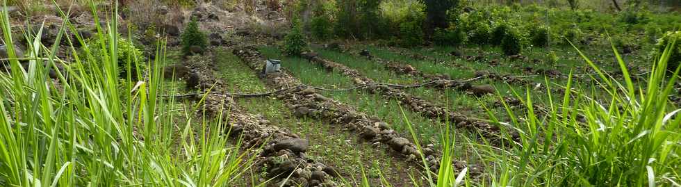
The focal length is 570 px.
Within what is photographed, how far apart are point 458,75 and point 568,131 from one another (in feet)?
17.2

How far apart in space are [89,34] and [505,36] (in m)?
7.43

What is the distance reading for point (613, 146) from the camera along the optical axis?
7.67ft

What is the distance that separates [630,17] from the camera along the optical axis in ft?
45.8

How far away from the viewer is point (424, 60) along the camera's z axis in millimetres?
9391

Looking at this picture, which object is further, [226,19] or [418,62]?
[226,19]

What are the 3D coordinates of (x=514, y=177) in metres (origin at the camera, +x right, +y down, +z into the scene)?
(0.65, 0.31, 2.12)

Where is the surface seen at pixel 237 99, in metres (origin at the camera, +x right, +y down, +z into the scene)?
(-1.19, 0.07, 6.61)

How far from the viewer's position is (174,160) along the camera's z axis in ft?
8.66

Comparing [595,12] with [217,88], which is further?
[595,12]

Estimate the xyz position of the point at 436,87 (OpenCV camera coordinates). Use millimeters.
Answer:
(1181, -77, 7086)

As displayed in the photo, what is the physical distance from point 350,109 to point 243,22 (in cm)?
942

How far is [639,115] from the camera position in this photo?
2.64 m

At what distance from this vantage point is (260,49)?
35.2 ft

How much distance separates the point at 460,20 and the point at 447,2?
580mm

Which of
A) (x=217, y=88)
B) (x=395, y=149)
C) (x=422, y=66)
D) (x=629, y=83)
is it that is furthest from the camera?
(x=422, y=66)

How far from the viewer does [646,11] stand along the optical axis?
579 inches

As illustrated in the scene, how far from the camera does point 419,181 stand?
389 cm

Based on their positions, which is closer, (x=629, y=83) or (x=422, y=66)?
(x=629, y=83)

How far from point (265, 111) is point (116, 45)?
4.17 m

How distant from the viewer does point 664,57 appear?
2.24 metres

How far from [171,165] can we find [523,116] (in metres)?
4.12

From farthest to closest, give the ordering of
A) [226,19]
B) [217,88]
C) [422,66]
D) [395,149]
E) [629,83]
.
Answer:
[226,19] > [422,66] > [217,88] > [395,149] > [629,83]
